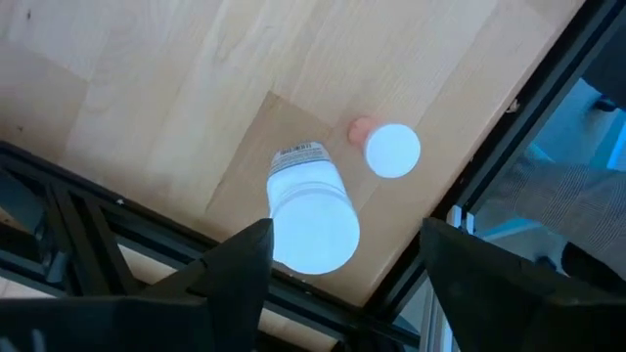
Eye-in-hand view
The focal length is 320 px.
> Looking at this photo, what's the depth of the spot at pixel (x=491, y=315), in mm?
66 mm
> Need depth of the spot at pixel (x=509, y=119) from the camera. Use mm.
213 mm
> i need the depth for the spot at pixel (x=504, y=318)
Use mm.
62 mm
